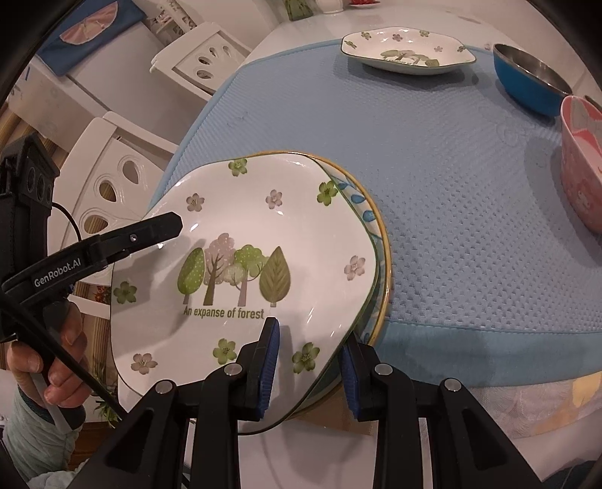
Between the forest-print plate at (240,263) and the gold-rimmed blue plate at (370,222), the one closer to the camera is the gold-rimmed blue plate.
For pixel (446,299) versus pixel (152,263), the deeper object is pixel (152,263).
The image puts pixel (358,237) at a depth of 11.0 centimetres.
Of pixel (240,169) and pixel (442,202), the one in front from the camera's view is pixel (442,202).
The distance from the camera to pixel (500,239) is 11.4 centimetres.
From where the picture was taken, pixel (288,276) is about 13.8 centimetres away.
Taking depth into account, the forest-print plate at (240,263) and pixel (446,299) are 13.8 centimetres apart.
